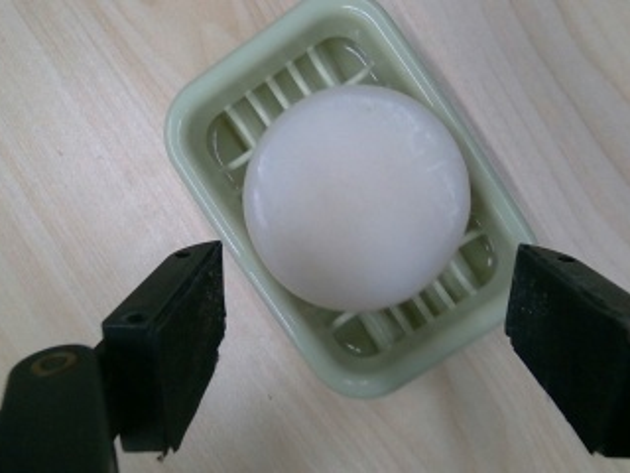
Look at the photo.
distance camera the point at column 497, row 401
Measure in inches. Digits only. 6.7
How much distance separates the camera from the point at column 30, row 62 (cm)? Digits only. 17.4
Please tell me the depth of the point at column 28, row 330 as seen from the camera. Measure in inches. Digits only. 7.2
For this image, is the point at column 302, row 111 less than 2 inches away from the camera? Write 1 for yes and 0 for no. 0
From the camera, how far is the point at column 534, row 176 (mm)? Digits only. 162
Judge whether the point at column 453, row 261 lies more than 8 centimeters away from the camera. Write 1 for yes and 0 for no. 1
